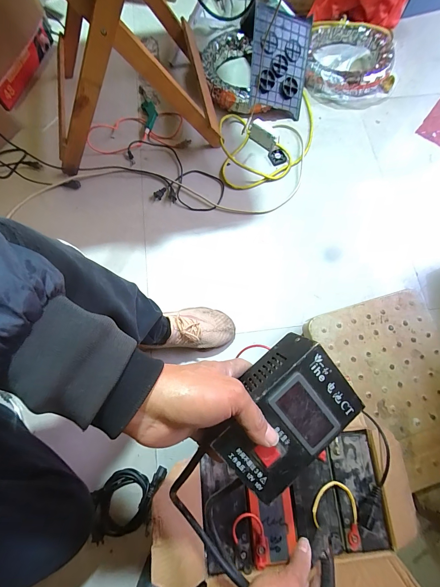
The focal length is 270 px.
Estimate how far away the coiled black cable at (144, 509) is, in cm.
60.8
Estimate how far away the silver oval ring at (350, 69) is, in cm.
96.2
